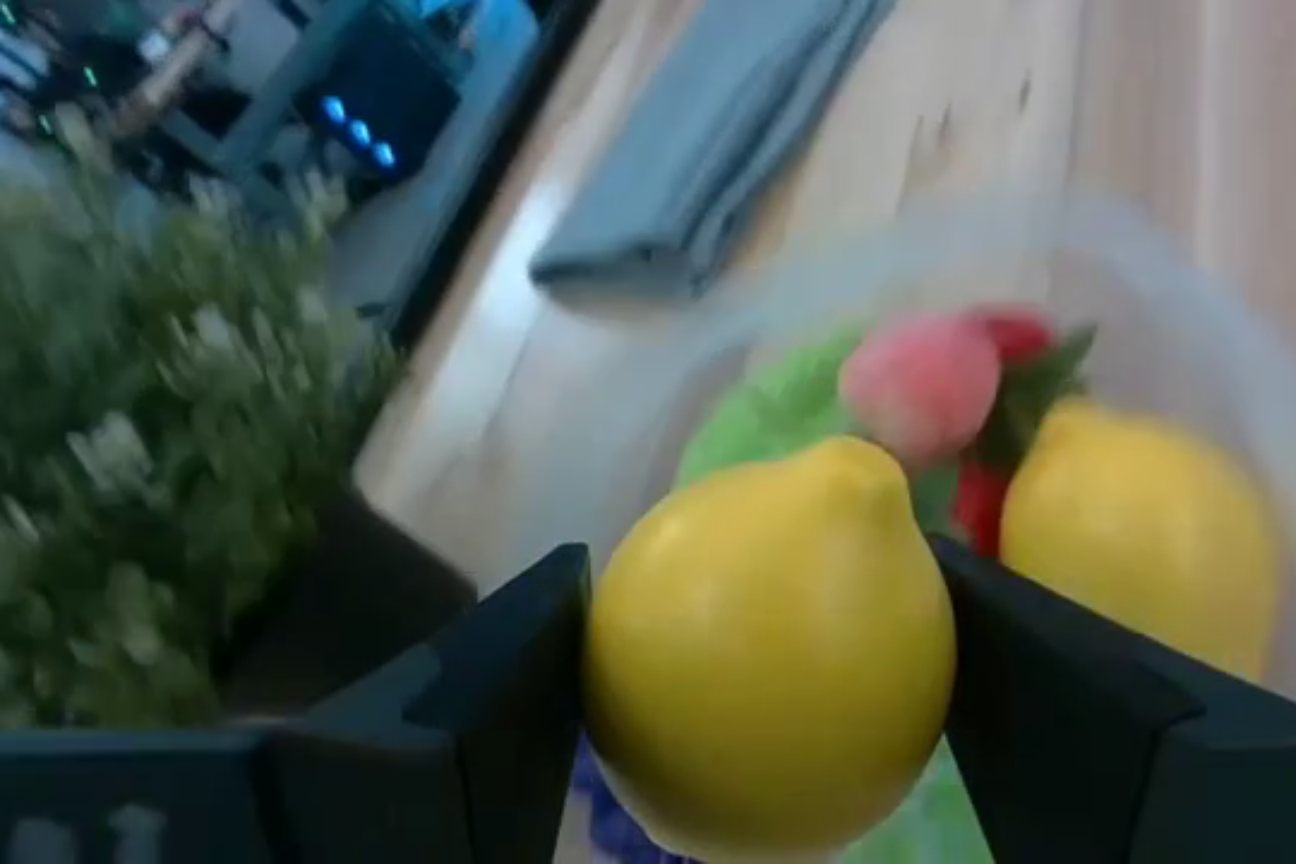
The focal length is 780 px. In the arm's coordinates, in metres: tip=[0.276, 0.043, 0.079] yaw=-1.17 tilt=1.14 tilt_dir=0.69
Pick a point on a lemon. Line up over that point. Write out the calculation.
Lemon: at (766, 644)
Spot straight below the gripper: (950, 766)
Gap right in the image ≈ 0.011 m (measured in the arm's xy plane; from this camera angle, the point appears left of the landing spot)
Gap up in the image ≈ -0.022 m (measured in the arm's xy plane; from this camera angle, the point appears above the landing spot)
Image right, in the arm's axes = (cos(yaw), sin(yaw)) = (cos(-1.17), sin(-1.17)) = (0.390, -0.921)
Image up, in the arm's axes = (-sin(yaw), cos(yaw)) = (0.921, 0.390)
Move = gap right × image right + gap up × image up = 0.011 × (0.390, -0.921) + (-0.022) × (0.921, 0.390) = (-0.016, -0.019) m
Target = tip + move = (0.276, 0.043) + (-0.016, -0.019) = (0.260, 0.024) m
Distance to move = √((-0.016)² + (-0.019)²) = 0.025 m
Already lined up (within 0.02 m)? 0.025 ≥ 0.02, so no
